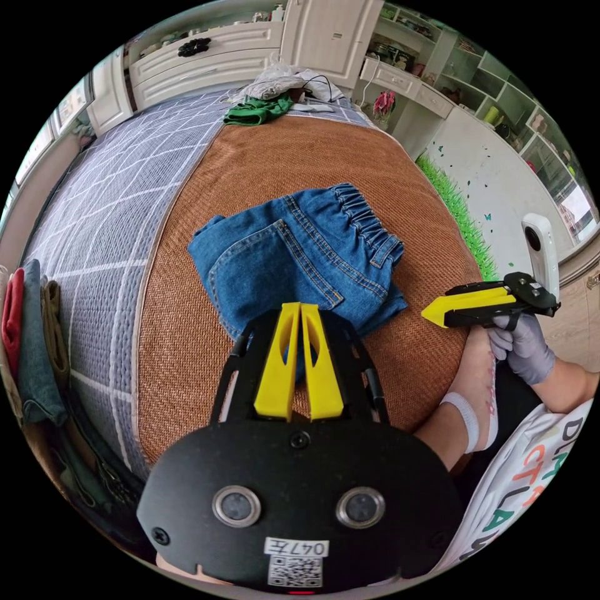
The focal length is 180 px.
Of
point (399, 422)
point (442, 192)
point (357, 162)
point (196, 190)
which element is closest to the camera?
point (399, 422)

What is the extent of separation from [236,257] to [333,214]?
194mm

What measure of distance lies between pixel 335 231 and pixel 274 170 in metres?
0.34

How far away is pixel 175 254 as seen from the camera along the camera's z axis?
32.7cm

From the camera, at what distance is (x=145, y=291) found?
0.29 metres

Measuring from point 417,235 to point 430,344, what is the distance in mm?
303

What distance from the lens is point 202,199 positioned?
1.257 feet

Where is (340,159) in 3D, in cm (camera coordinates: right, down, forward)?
(14.3, -54.0, 50.9)

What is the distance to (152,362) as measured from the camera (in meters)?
0.25

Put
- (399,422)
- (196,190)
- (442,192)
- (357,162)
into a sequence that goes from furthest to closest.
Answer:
(442,192)
(357,162)
(196,190)
(399,422)

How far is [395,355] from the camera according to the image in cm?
30.5

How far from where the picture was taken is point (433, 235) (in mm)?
431

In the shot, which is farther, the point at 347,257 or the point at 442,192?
the point at 442,192

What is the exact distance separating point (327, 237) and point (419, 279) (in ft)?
0.82

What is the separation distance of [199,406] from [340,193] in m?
0.47

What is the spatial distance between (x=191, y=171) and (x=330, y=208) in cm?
51.2

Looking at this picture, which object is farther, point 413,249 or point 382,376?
point 413,249

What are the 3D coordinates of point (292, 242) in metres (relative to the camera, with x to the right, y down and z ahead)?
(-0.016, -0.113, 0.304)

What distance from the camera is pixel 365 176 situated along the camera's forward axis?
48.2cm

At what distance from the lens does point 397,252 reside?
10.48 inches

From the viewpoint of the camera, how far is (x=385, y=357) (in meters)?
0.30

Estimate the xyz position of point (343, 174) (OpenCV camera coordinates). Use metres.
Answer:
(0.135, -0.425, 0.470)

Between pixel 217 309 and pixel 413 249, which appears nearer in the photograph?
pixel 217 309
